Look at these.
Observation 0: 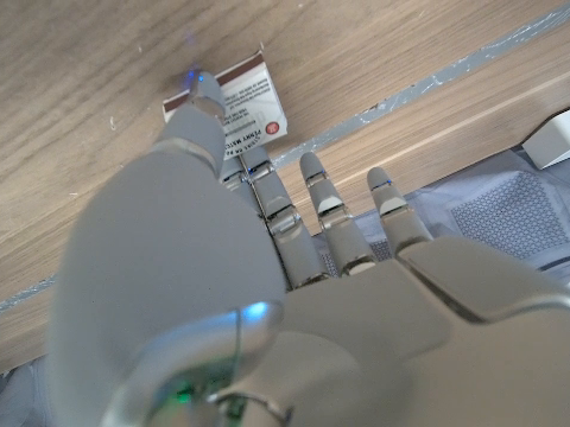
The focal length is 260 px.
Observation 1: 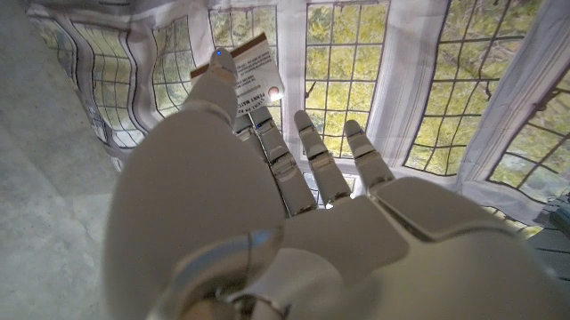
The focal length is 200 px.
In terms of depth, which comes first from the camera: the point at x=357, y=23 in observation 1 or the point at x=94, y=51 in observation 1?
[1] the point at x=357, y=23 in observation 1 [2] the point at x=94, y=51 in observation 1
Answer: 1
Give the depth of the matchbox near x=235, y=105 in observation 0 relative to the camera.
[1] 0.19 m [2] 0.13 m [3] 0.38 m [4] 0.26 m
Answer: 2
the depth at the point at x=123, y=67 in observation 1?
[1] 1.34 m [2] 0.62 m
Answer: 2
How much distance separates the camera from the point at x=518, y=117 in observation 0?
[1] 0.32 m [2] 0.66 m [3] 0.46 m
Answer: 1
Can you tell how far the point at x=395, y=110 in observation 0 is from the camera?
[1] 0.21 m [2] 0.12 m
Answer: 1
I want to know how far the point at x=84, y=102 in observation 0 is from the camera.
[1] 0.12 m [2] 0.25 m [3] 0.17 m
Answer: 1
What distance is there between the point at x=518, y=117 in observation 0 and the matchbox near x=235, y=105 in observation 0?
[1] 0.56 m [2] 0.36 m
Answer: 2
